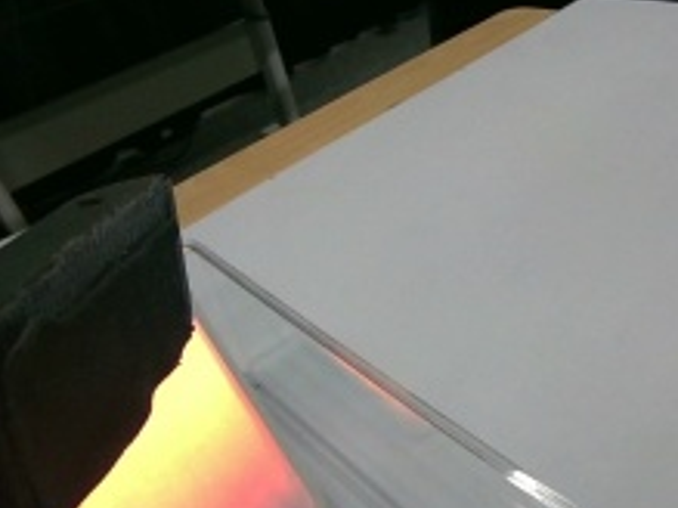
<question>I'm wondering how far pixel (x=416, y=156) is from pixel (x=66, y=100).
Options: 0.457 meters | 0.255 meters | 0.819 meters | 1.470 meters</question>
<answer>1.470 meters</answer>
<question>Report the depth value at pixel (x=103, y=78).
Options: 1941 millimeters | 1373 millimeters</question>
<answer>1941 millimeters</answer>
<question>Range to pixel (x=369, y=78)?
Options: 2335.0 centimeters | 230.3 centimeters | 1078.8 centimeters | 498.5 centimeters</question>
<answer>230.3 centimeters</answer>
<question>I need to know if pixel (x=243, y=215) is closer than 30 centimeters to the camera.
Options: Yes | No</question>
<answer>No</answer>
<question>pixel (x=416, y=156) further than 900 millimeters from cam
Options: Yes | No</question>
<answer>No</answer>
